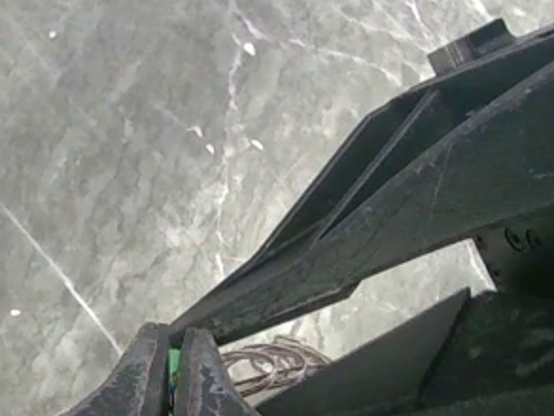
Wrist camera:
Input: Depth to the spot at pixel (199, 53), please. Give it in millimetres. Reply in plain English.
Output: It's about 509 mm away.
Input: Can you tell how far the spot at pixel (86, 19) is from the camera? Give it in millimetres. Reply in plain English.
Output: Depth: 497 mm.
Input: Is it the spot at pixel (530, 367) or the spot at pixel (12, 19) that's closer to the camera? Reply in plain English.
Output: Closer: the spot at pixel (530, 367)
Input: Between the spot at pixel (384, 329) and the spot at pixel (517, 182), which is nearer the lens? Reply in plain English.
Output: The spot at pixel (517, 182) is closest.
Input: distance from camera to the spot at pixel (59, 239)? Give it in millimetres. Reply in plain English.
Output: 429 mm.
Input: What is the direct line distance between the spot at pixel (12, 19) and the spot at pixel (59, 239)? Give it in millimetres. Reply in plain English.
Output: Looks like 159 mm.
